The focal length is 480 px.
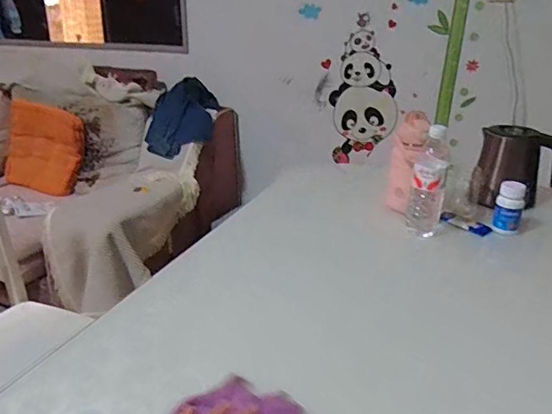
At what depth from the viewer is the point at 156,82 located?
2.275 meters

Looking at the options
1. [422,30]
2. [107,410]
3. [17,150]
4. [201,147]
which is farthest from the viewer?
[17,150]

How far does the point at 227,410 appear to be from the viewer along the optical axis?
54.4cm

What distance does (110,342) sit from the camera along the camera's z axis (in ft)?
2.219

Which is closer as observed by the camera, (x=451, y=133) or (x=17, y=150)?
(x=451, y=133)

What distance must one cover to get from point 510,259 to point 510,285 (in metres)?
0.077

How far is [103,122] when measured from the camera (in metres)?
2.223

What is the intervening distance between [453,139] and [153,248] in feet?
4.074

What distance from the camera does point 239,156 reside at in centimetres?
227.7

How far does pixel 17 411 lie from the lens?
563mm

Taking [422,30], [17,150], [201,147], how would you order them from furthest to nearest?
[17,150] > [201,147] > [422,30]

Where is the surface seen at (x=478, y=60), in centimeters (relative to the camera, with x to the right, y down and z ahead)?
(72.9, -52.7, 174.7)

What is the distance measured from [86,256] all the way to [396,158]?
3.722 ft

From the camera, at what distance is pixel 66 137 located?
91.86 inches

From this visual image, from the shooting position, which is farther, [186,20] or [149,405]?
[186,20]

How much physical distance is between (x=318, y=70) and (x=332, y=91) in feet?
0.349

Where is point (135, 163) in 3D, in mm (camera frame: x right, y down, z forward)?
(-643, -201, 2193)

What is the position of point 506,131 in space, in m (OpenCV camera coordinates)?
(0.538, -0.175, 1.135)

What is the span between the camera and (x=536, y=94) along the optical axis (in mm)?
1663

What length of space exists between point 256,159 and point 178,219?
1.697ft

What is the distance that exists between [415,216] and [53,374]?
2.301 feet

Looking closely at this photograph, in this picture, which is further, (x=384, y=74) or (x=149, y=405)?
(x=384, y=74)

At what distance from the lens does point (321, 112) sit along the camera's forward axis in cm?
207.9
